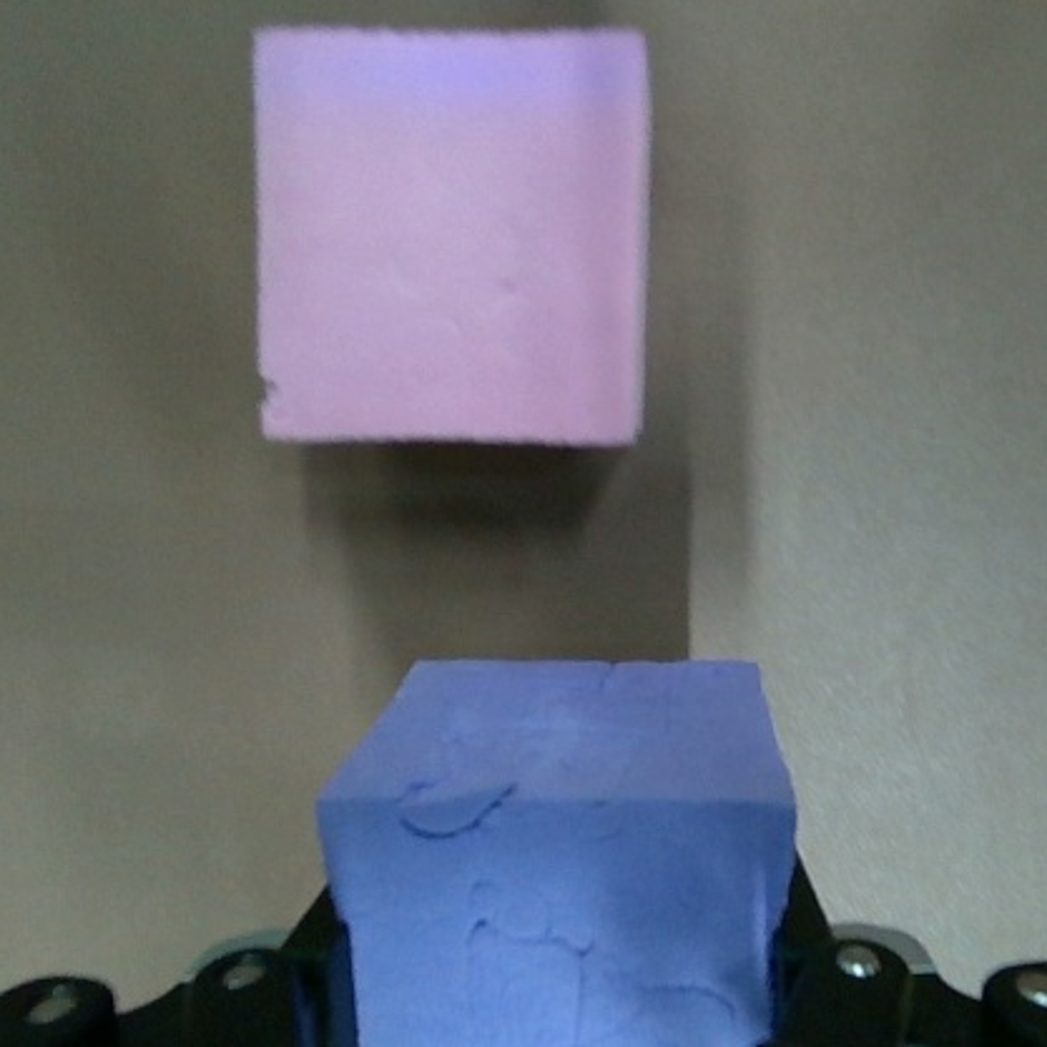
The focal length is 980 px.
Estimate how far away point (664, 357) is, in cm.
21.0
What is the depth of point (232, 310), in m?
0.21
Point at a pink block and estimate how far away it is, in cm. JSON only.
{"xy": [453, 179], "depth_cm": 14.8}
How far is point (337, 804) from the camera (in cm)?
12.2
